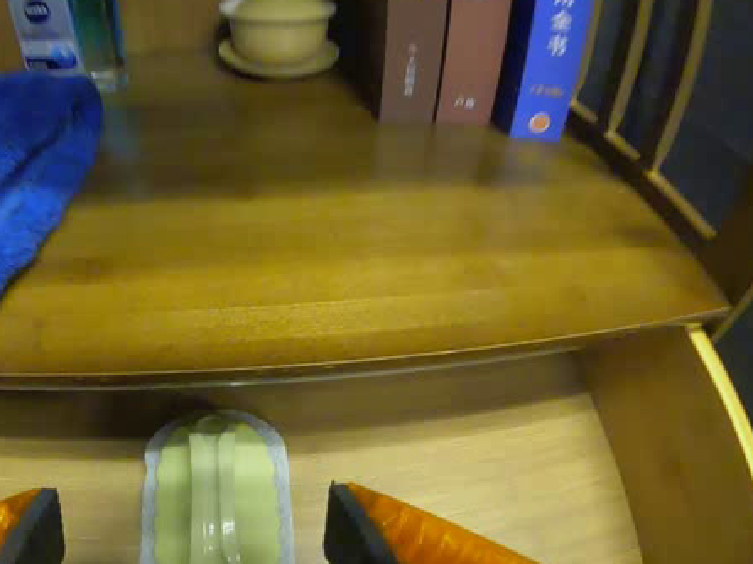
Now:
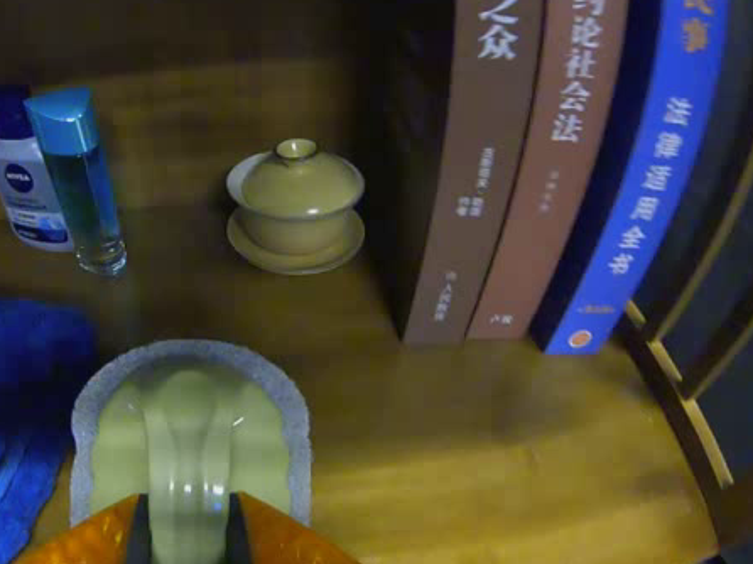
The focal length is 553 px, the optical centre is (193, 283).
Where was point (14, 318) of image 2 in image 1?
[36, 81]
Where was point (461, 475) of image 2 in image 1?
[448, 205]
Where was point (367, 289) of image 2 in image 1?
[345, 95]
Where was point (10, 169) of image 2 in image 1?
[30, 4]
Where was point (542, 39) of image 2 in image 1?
out of view
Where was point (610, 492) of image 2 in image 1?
[598, 234]
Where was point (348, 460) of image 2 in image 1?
[339, 187]
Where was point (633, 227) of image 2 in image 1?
[559, 11]
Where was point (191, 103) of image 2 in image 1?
out of view
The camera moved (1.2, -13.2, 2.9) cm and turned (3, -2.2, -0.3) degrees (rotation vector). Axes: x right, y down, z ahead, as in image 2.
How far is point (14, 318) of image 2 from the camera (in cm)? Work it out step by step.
In image 1: (36, 81)
Lens distortion: too large to triangulate
Depth by eye ≈ 25.9 cm
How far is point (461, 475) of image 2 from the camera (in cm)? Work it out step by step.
In image 1: (448, 205)
Lens distortion: too large to triangulate
Depth by eye ≈ 22.1 cm
